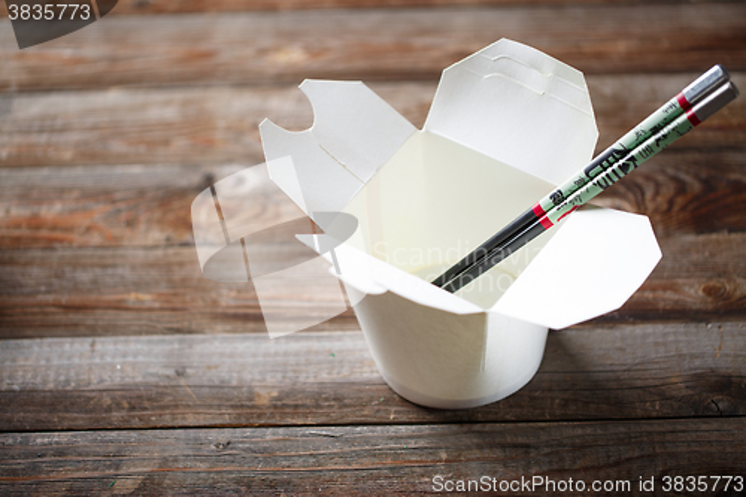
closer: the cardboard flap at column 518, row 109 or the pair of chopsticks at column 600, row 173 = the pair of chopsticks
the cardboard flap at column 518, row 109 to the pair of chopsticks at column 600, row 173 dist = 0.071m
